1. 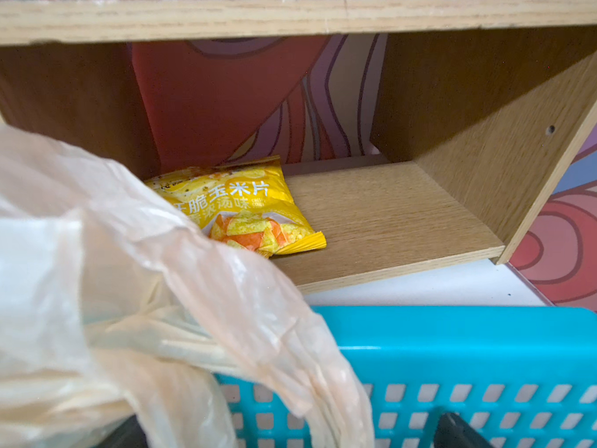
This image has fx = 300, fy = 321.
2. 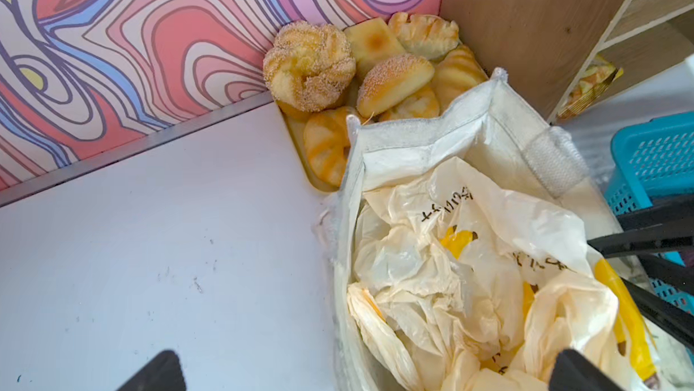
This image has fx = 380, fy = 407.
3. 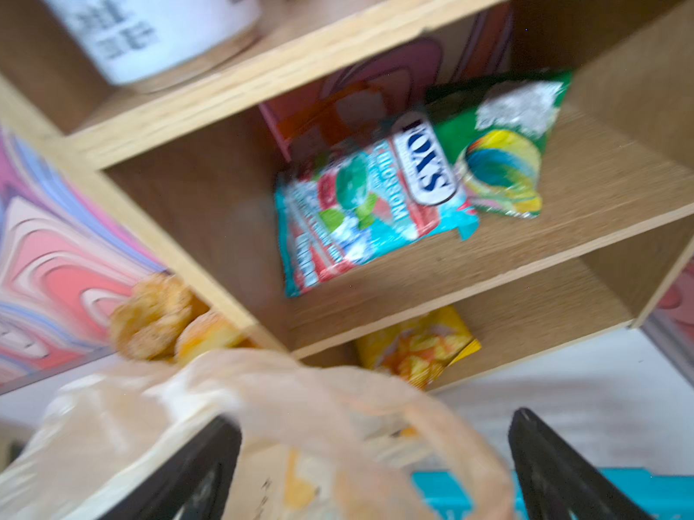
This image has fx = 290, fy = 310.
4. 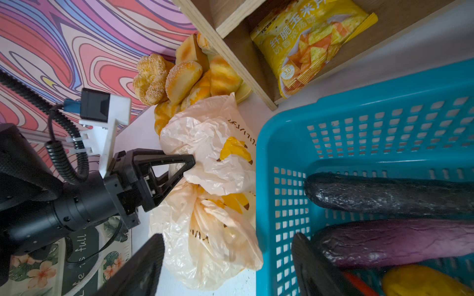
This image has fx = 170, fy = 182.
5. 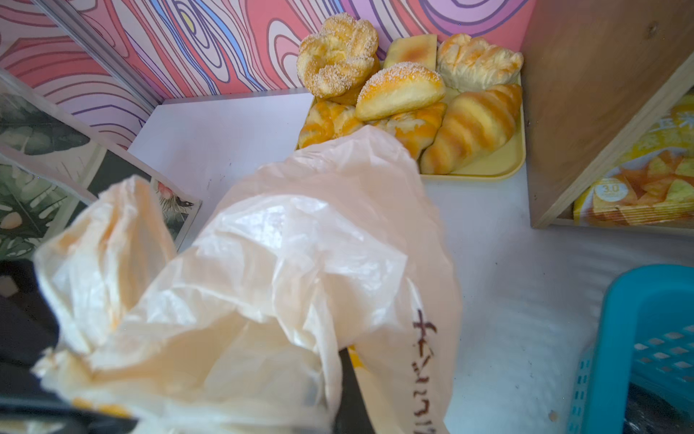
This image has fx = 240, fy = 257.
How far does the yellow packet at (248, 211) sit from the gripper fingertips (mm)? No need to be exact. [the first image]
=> 167 mm
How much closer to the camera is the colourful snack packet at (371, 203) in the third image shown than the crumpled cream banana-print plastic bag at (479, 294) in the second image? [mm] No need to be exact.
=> 35 mm
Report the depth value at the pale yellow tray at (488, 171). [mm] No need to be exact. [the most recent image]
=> 291 mm
